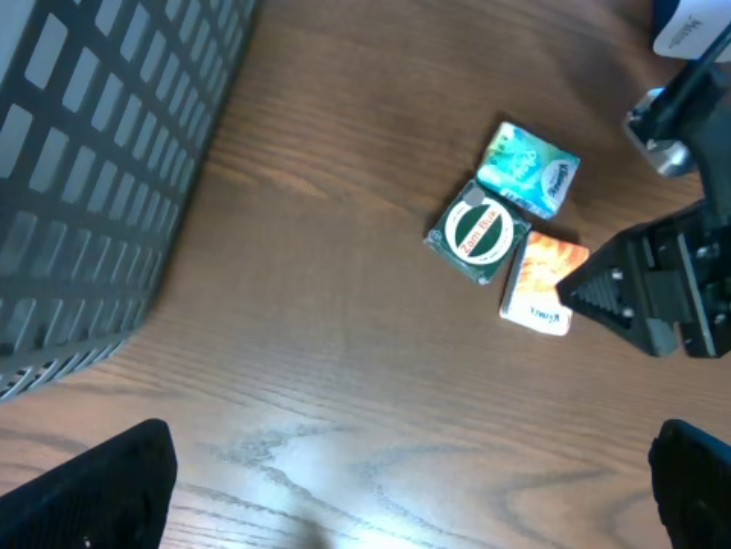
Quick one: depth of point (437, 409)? 40.9 cm
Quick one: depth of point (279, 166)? 42.7 cm
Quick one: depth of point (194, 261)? 42.0 cm
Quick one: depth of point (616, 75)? 43.2 cm
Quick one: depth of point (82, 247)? 25.9 cm
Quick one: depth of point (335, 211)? 42.3 cm
